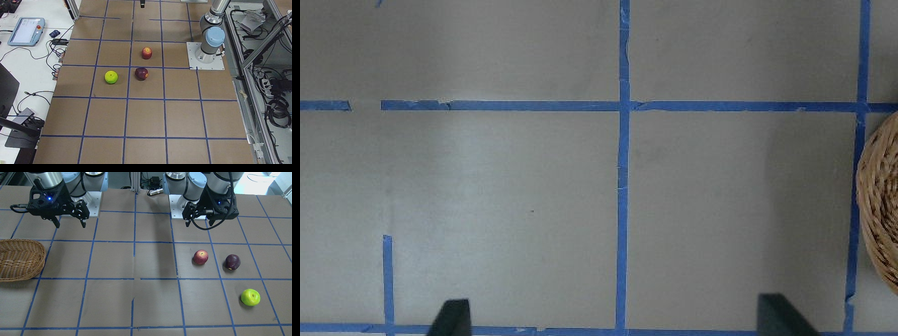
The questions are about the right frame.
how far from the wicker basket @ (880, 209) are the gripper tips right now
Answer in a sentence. The wicker basket @ (880, 209) is 35.0 centimetres away.
